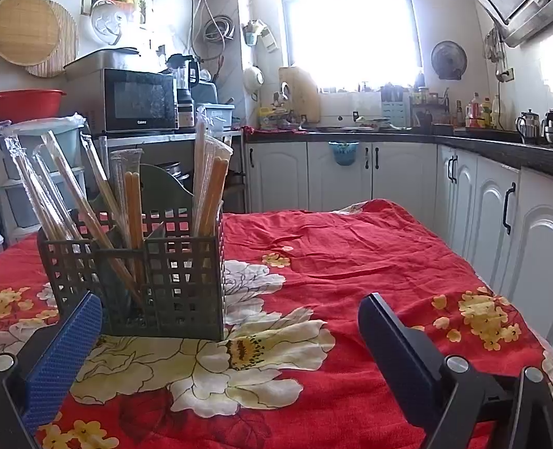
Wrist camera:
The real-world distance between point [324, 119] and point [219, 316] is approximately 2.3 m.
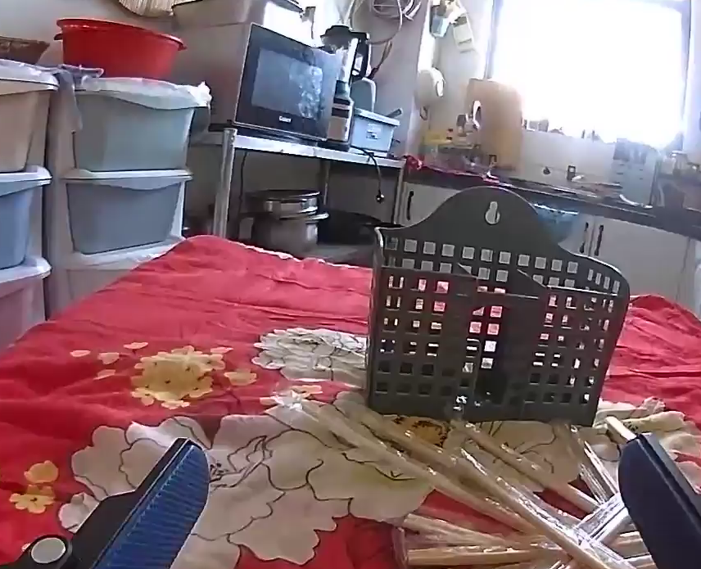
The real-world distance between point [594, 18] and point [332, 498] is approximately 2.8 m.
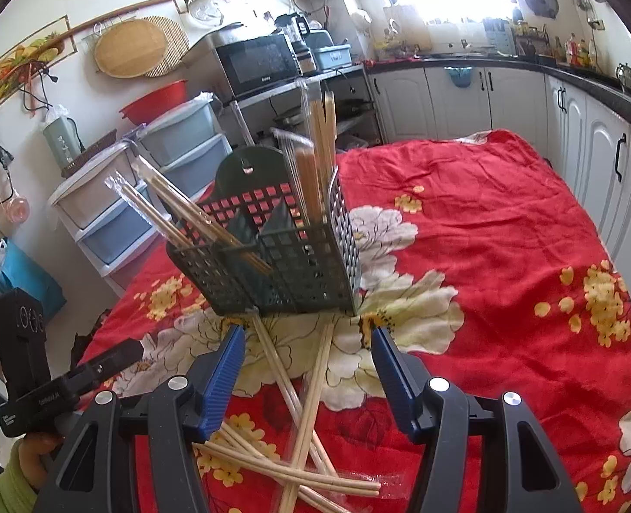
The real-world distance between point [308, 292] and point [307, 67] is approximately 1.4 m.
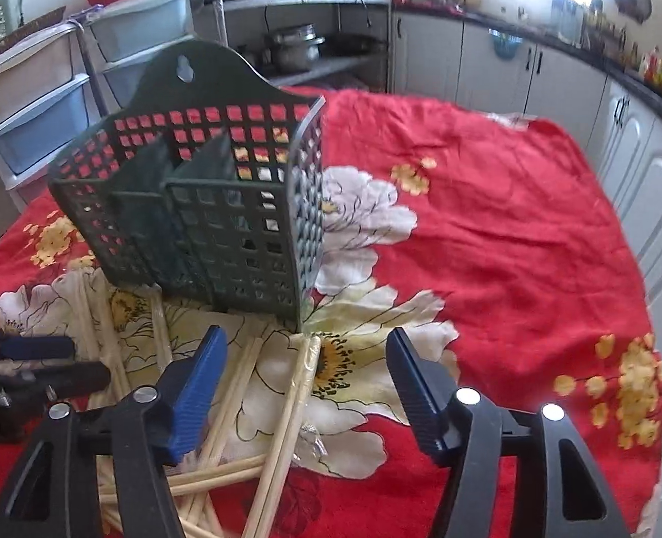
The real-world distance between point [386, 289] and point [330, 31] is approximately 2.0 m.
